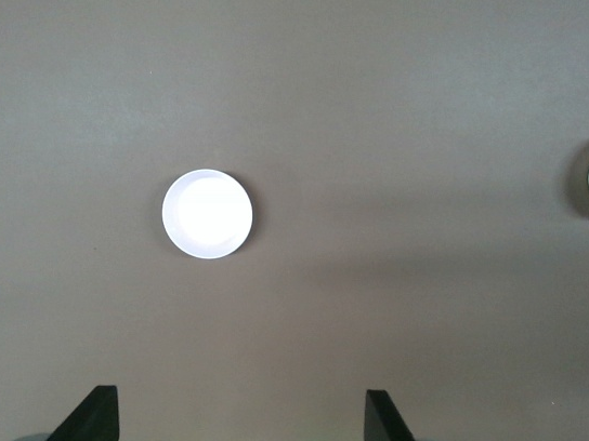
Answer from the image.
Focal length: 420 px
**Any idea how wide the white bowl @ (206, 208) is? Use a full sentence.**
The real-world width of the white bowl @ (206, 208) is close to 12.1 centimeters.

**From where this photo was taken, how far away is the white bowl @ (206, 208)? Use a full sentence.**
The white bowl @ (206, 208) is at a depth of 59.0 centimeters.

